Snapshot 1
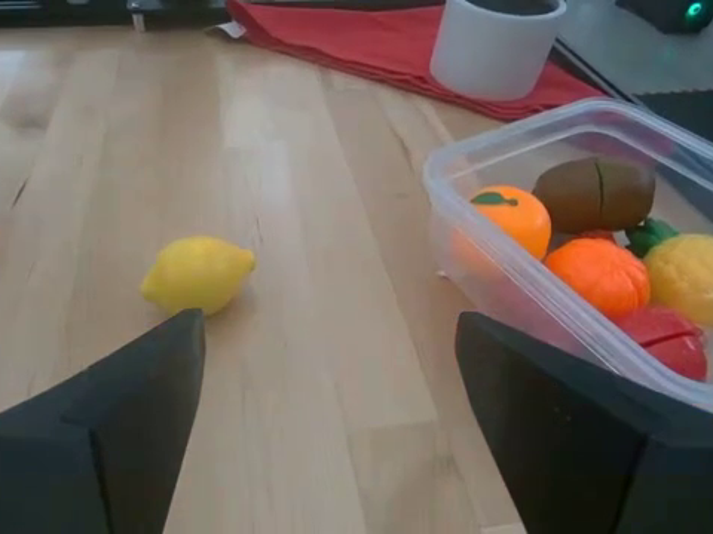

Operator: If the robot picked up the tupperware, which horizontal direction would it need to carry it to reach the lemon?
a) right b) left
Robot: b) left
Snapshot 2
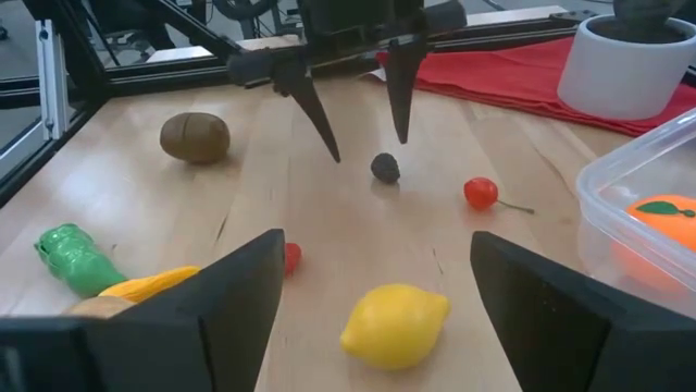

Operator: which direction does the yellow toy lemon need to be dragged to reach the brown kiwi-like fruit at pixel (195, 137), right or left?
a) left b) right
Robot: a) left
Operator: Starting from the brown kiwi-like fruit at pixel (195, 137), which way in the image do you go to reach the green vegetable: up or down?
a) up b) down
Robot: b) down
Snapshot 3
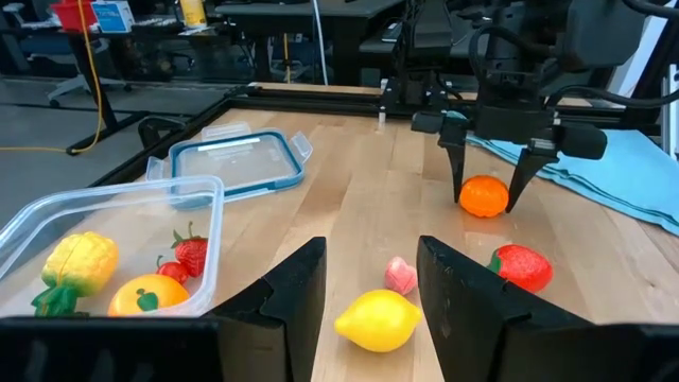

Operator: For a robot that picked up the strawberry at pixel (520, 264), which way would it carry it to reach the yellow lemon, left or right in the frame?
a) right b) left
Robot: b) left
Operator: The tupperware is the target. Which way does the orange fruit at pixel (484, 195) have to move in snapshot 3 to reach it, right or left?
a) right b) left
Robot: b) left
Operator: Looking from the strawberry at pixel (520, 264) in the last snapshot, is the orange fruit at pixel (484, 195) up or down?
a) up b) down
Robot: a) up
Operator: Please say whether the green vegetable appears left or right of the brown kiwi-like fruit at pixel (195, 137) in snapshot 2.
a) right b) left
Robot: b) left
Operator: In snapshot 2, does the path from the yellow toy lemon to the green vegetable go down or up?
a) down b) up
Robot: b) up
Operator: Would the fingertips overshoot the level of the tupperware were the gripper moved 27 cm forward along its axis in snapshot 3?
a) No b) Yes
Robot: b) Yes
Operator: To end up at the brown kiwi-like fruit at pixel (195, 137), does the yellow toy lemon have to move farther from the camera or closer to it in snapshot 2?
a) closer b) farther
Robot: b) farther
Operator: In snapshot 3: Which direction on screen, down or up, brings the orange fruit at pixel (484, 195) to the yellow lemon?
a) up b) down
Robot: b) down
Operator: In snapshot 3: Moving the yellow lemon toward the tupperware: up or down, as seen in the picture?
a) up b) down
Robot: a) up
